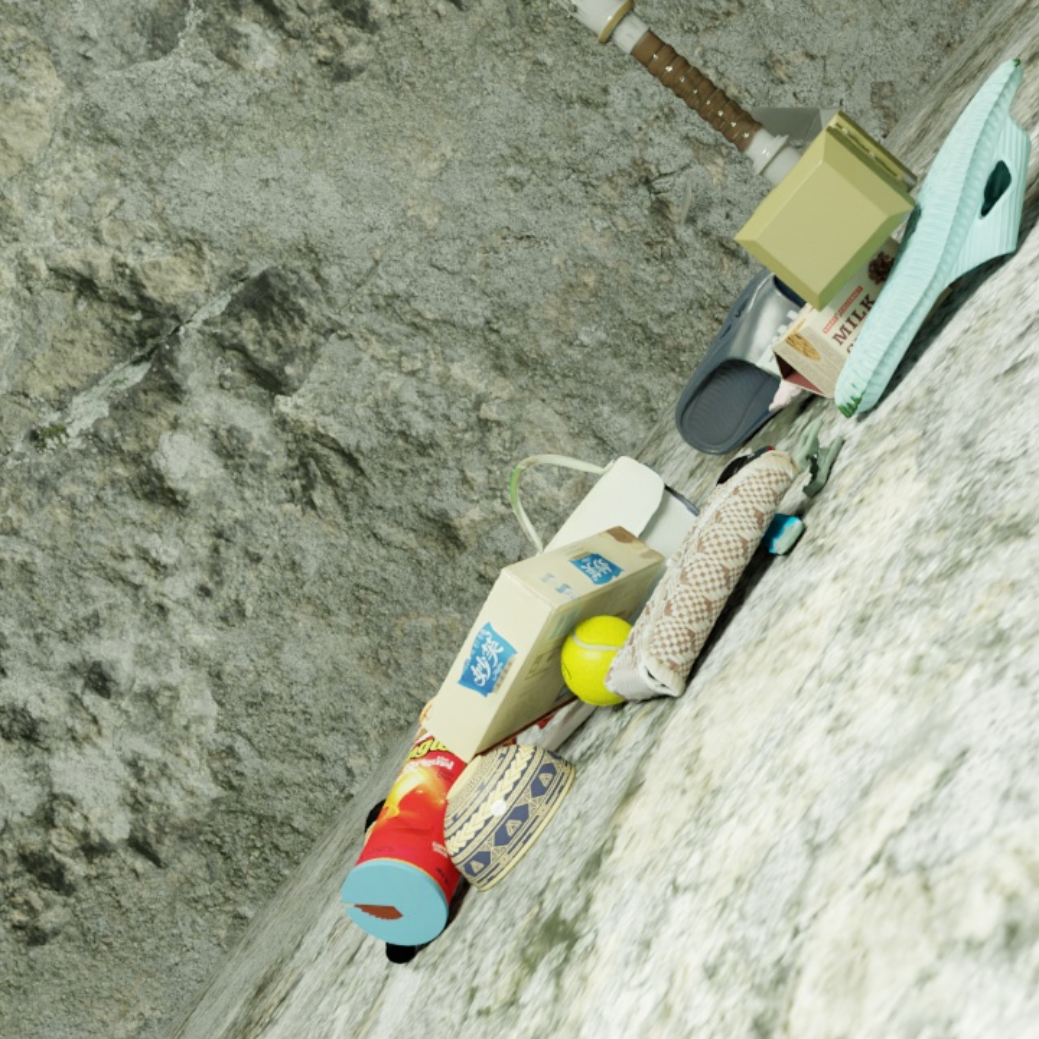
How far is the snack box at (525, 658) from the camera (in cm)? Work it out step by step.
Edge pixels: (620, 528), (445, 748)
Real size parallel to the image plane ≈ 22.7 cm
Size in pixels = √((620 - 445)² + (748 - 528)²) = 281 px
Focal length ≈ 1320 px
Distance from the camera = focal length · real size / size in pixels = 1320 · 22.7 / 281 = 106.6 cm
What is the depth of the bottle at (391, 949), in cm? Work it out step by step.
Edge pixels: (369, 810), (405, 964)
Real size parallel to the image plane ≈ 13.0 cm
Size in pixels = √((405 - 369)² + (964 - 810)²) = 158 px
Distance from the camera = focal length · real size / size in pixels = 1320 · 13.0 / 158 = 108.6 cm
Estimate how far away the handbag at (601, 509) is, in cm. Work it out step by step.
Edge pixels: (507, 497), (697, 516)
Real size parallel to the image plane ≈ 17.4 cm
Size in pixels = √((697 - 507)² + (516 - 497)²) = 191 px
Distance from the camera = focal length · real size / size in pixels = 1320 · 17.4 / 191 = 120.3 cm
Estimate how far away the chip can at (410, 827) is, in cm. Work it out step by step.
Edge pixels: (456, 754), (377, 938)
Real size parallel to the image plane ≈ 16.1 cm
Size in pixels = √((456 - 377)² + (938 - 754)²) = 200 px
Distance from the camera = focal length · real size / size in pixels = 1320 · 16.1 / 200 = 106.3 cm
